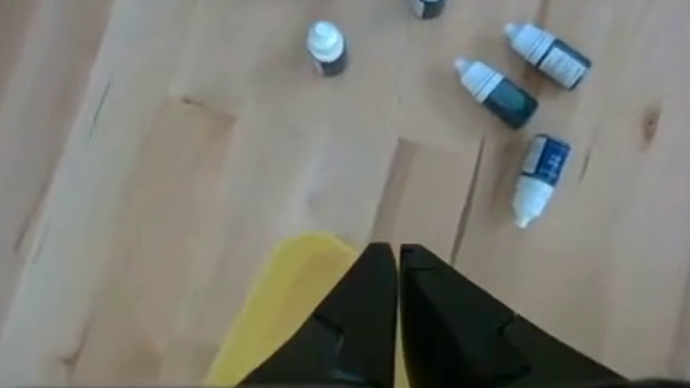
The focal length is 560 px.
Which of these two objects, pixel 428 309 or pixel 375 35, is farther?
pixel 375 35

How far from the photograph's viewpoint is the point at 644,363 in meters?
0.28

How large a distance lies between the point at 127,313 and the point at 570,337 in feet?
0.77

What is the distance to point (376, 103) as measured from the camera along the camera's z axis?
0.30 metres

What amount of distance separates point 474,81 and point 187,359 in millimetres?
211

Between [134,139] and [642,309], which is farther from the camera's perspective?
[134,139]

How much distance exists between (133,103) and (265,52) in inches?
3.13

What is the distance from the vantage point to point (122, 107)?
31.3 centimetres

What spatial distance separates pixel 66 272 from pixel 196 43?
145 millimetres

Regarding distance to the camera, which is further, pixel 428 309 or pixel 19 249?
pixel 19 249

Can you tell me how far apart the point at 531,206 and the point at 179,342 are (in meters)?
0.20

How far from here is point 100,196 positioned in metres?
0.31

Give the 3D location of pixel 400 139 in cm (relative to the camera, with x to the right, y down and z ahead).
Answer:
(3.0, -2.9, 30.2)

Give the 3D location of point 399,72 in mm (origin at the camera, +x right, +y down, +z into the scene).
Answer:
(30, -67, 305)

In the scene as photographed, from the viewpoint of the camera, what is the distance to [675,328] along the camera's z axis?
0.29 meters

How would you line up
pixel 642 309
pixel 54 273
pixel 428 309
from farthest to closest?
1. pixel 54 273
2. pixel 642 309
3. pixel 428 309

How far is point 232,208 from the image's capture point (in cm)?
30.5

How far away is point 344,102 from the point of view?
12.04 inches

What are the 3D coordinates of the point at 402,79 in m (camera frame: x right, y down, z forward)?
(0.032, -0.063, 0.305)

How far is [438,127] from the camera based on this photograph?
0.30m

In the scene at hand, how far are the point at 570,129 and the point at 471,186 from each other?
62 mm

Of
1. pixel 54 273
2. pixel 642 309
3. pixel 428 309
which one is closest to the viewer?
pixel 428 309

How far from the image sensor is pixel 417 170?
30.0cm
